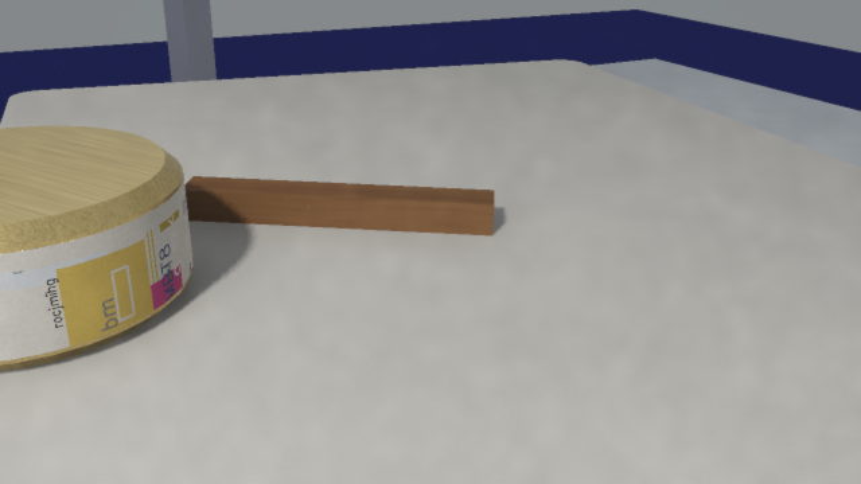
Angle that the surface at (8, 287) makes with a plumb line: 0 deg
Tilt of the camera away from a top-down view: 66 deg
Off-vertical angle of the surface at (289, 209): 0 deg
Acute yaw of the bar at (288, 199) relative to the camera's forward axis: 87 deg
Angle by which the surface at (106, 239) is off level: 90 deg
